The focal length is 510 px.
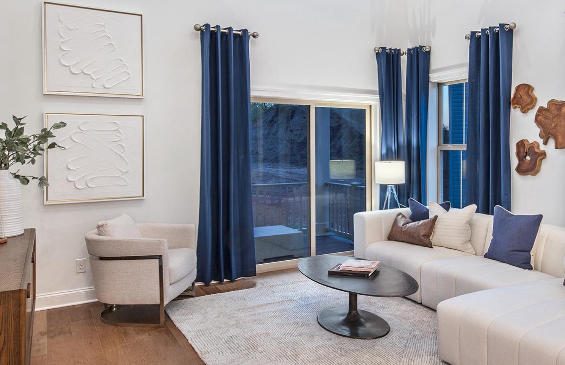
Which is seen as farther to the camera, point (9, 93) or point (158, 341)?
point (9, 93)

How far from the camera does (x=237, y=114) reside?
203 inches

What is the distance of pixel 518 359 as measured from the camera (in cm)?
251

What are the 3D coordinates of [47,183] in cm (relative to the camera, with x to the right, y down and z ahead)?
(-170, 0, 403)

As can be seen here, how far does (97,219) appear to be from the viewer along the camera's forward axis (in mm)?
4804

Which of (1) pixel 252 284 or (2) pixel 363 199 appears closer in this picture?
(1) pixel 252 284

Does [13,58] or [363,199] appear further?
[363,199]

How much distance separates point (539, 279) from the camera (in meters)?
3.38

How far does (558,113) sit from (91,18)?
4122 mm

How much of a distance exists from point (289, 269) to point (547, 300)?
3139 millimetres

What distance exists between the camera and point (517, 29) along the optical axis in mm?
4465

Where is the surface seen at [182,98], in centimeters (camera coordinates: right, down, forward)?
(-94, -81, 503)

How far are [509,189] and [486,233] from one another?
0.58 m

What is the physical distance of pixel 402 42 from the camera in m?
6.02

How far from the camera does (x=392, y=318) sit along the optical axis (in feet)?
12.8

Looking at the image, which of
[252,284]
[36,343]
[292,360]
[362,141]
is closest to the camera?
[292,360]

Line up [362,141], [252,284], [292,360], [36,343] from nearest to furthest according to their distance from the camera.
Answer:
[292,360], [36,343], [252,284], [362,141]

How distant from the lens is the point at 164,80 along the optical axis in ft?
16.2

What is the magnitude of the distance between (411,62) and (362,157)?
4.19ft

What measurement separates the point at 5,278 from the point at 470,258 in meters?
3.16

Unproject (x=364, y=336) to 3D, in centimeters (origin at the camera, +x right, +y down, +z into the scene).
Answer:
(57, 105, 353)

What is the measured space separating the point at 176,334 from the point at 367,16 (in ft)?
13.1

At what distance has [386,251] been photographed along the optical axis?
4618 mm
